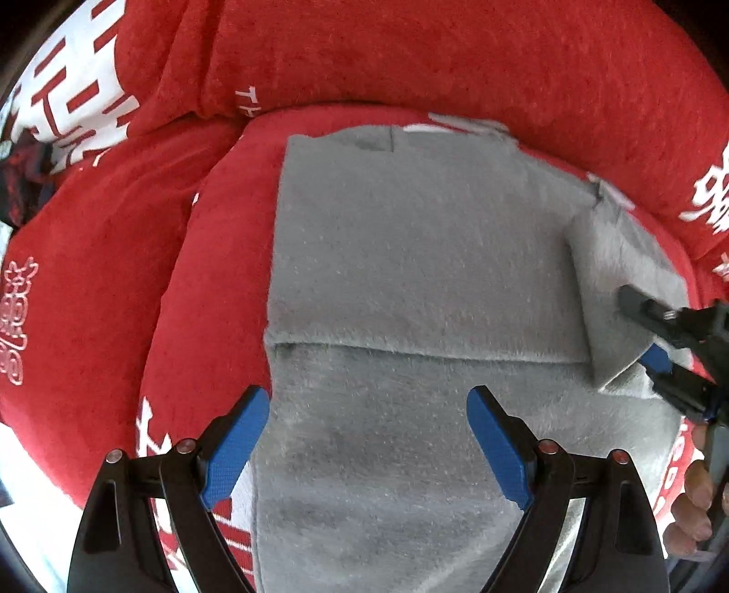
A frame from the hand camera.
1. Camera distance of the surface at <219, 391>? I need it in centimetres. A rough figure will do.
about 17 cm
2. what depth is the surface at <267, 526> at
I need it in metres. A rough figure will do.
about 0.14 m
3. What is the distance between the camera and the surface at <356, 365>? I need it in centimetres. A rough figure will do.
about 17 cm
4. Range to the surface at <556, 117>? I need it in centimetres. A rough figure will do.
about 17 cm
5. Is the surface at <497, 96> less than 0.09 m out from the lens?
no
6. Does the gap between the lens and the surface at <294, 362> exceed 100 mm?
yes
